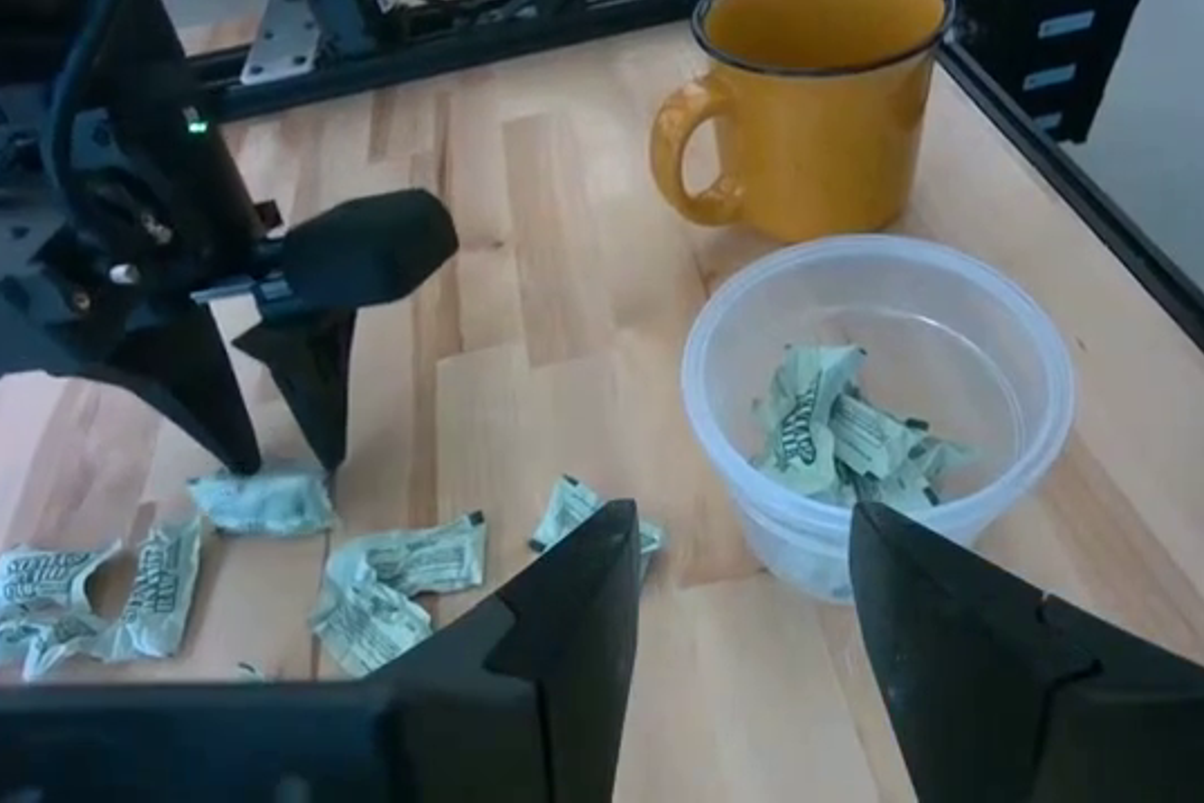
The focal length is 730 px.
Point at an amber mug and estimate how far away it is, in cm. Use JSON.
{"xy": [812, 93], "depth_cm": 29.1}
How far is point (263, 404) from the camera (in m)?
0.34
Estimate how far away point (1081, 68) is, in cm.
60.2
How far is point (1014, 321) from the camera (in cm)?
21.0
